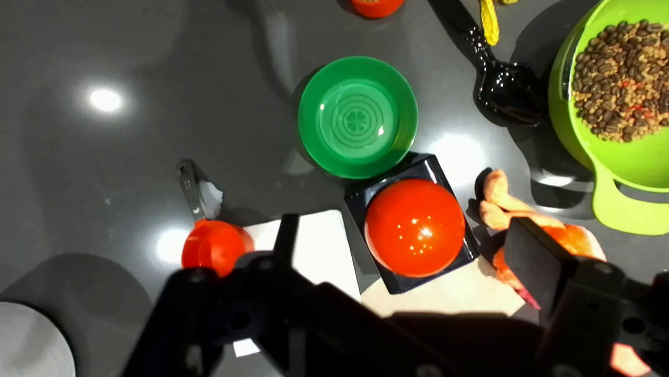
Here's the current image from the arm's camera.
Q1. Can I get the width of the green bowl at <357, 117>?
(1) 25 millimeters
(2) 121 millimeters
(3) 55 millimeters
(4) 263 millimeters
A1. (2) 121 millimeters

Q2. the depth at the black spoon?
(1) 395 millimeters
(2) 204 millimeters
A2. (1) 395 millimeters

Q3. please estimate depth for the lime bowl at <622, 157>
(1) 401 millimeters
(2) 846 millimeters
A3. (1) 401 millimeters

